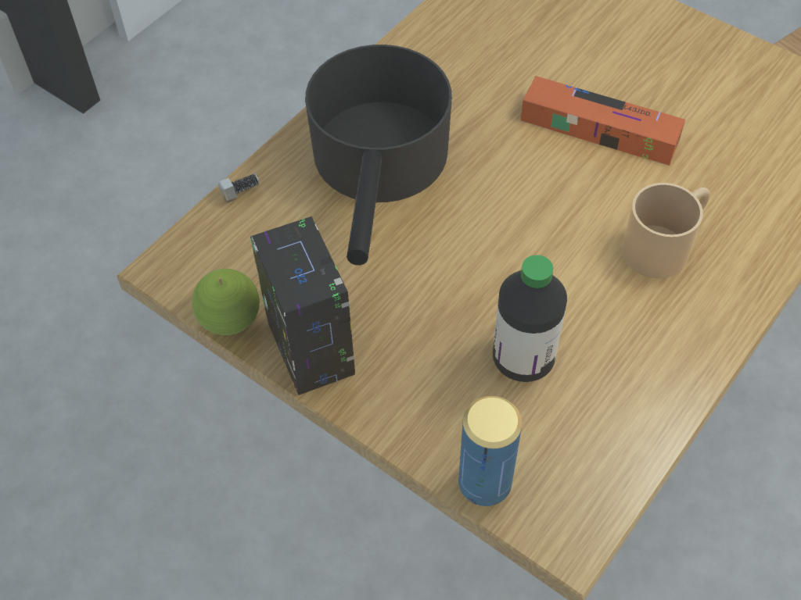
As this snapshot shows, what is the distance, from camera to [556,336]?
3.606 feet

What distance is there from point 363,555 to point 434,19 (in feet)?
3.254

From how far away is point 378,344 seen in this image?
3.870 feet

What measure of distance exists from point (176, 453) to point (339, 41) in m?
1.185

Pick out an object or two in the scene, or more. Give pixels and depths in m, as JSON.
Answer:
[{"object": "mug", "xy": [665, 218], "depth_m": 1.249}, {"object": "box", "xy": [305, 304], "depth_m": 1.023}]

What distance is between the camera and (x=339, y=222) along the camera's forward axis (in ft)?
4.188

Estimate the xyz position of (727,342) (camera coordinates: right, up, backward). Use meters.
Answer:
(0.352, -0.046, -1.176)

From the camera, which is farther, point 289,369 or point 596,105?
point 596,105

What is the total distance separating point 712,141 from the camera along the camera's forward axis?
1.341 meters

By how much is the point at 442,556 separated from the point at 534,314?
102.8 cm

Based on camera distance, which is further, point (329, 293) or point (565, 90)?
point (565, 90)

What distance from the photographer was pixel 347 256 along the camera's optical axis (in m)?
1.103

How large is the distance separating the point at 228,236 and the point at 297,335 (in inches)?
10.16

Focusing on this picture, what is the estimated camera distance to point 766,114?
1.366 m

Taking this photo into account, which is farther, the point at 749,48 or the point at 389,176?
the point at 749,48

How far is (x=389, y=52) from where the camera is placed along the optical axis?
1314 mm

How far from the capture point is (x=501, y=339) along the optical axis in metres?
1.112

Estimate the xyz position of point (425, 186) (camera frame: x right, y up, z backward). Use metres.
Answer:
(0.030, 0.136, -1.300)
